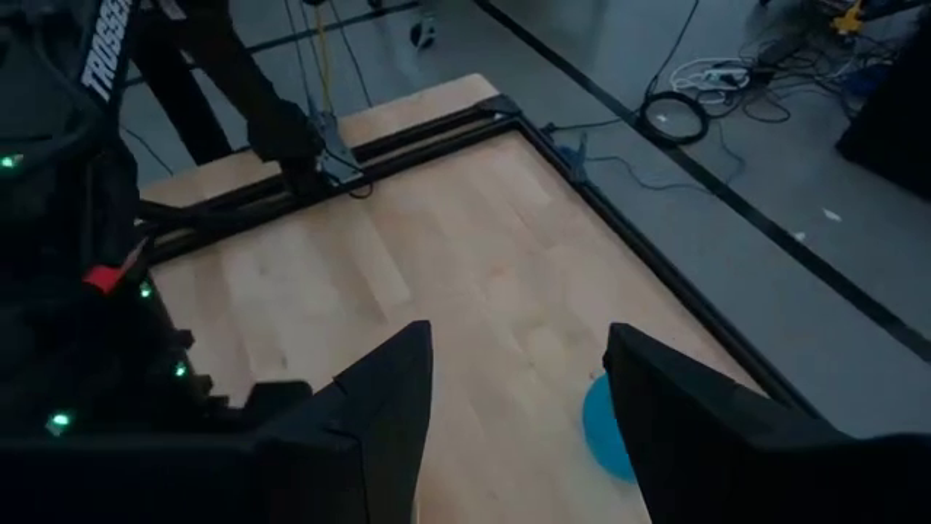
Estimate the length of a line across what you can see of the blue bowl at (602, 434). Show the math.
True size ≈ 9.3 cm
Opposite edges: (590, 387), (615, 475)
Size in pixels = √((615 − 590)² + (475 − 387)²) = 91 px
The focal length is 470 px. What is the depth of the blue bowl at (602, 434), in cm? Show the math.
Distance = focal length × true size / size in pixels = 470 × 9.3 / 91 = 48.0 cm
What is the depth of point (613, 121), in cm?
199.7
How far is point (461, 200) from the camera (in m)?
0.730
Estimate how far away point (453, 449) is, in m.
0.507
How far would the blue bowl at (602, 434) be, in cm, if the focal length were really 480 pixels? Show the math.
Distance = focal length × true size / size in pixels = 480 × 9.3 / 91 = 49.1 cm
